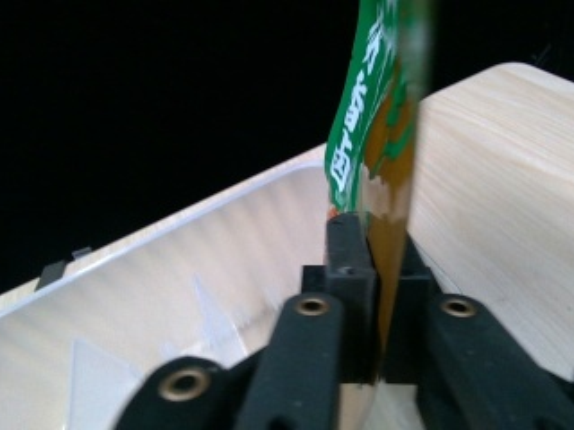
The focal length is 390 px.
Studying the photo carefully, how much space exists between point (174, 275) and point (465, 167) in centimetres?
23.8

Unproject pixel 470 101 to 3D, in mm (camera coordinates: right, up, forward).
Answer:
(184, 114, 373)

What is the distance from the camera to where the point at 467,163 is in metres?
0.313

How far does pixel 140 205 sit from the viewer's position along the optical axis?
2.932 feet

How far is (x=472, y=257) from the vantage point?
9.82 inches

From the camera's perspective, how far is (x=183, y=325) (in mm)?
255

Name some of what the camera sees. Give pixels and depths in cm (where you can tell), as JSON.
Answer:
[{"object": "bag", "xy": [373, 135]}, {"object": "container", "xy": [165, 260], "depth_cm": 22.7}]

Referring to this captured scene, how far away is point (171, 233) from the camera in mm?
219

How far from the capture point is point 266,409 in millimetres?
49

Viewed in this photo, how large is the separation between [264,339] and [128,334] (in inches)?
3.24

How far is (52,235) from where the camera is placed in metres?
0.882

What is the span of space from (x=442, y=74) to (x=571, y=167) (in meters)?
0.921

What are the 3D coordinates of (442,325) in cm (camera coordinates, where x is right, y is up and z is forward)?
(2.6, -1.8, 6.3)

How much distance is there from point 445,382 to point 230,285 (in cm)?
20.0

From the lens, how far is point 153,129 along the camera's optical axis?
0.801 meters

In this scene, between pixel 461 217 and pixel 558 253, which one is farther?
pixel 461 217

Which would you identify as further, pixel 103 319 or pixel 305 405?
pixel 103 319
